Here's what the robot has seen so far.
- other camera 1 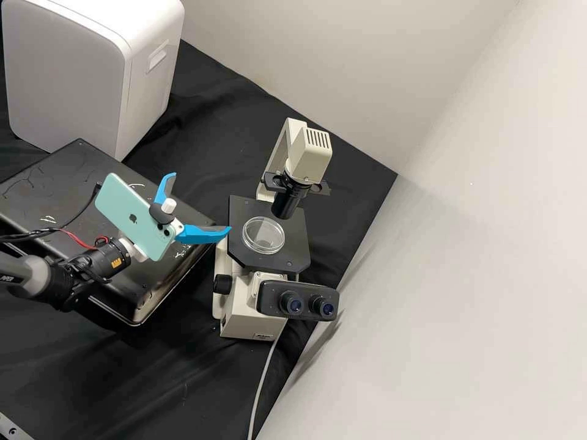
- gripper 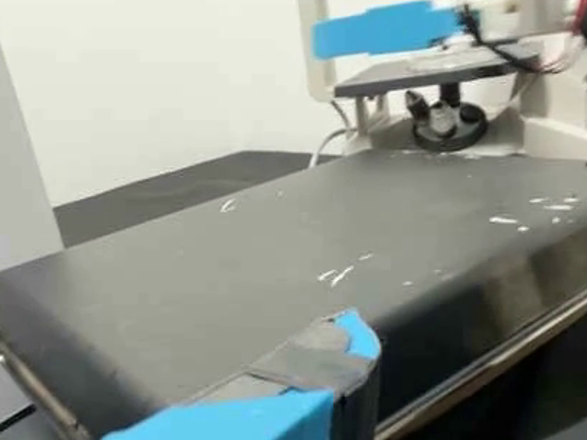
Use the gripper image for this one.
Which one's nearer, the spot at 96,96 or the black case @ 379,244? The black case @ 379,244
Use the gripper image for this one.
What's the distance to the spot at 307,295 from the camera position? 12.3 in
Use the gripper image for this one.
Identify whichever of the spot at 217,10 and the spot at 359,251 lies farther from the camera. The spot at 217,10
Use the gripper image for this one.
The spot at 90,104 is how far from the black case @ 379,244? 35.1 in
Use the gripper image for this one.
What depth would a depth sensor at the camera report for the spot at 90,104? 44.5 in
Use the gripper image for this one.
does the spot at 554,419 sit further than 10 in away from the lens Yes
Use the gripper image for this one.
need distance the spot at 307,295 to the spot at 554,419 6.5 in
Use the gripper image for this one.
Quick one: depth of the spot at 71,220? 39.2 in
